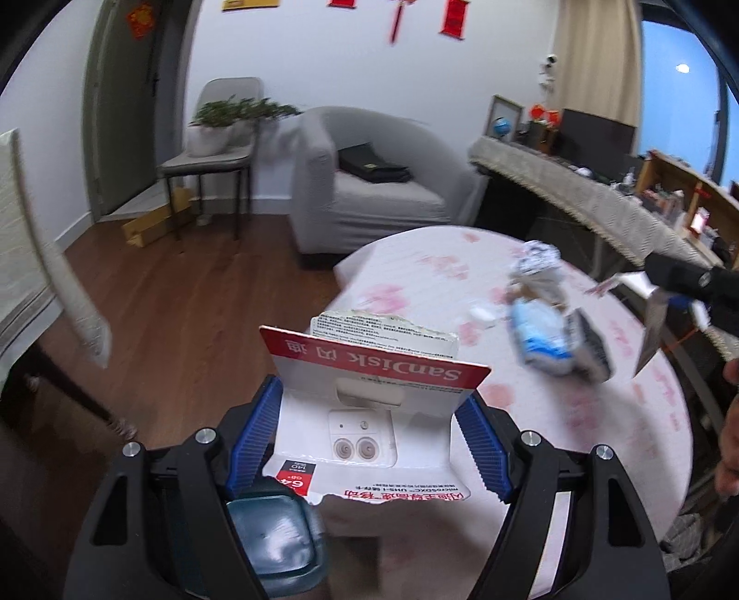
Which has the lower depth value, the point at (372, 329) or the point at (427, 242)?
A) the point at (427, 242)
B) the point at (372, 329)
B
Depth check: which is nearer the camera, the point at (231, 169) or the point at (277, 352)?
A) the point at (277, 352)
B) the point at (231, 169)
A
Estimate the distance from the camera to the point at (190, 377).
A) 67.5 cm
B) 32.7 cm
A
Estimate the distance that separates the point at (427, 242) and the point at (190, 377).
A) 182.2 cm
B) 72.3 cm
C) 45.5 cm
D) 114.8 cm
B
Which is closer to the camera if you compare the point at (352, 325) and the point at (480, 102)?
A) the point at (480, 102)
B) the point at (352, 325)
B
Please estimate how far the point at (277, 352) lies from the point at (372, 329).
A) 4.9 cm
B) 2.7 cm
A
